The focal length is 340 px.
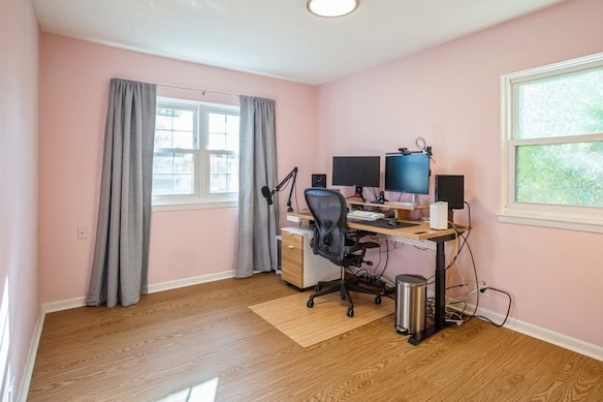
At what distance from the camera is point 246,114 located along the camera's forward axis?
3.84 metres

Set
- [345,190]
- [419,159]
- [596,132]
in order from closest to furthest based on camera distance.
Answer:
[596,132]
[419,159]
[345,190]

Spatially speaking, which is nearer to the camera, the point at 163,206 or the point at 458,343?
the point at 458,343

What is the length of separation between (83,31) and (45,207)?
4.83 feet

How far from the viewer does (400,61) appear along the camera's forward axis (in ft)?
11.2

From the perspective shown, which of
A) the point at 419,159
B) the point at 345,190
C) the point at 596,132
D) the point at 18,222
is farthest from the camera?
the point at 345,190

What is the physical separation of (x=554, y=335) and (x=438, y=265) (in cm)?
89

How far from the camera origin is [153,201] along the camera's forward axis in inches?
135

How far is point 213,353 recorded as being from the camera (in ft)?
7.44

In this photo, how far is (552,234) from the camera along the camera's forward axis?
7.91 ft

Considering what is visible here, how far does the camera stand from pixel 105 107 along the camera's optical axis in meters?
3.10

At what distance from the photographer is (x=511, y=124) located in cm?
264

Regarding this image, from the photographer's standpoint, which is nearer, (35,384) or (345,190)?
(35,384)

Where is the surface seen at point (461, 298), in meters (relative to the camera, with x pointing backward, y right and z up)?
(-2.98, 1.38, -0.84)

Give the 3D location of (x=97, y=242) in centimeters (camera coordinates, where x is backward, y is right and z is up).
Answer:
(-306, -182, -37)

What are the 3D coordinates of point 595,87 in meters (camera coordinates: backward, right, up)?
(-2.28, 1.92, 0.74)

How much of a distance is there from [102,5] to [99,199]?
1.57 meters

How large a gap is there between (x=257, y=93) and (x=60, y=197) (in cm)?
224

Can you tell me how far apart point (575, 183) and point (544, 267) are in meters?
0.61

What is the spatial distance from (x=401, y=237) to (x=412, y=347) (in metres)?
0.78

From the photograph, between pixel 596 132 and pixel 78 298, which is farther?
pixel 78 298

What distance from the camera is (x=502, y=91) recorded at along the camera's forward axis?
264 centimetres

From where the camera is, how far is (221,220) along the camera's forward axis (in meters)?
3.84
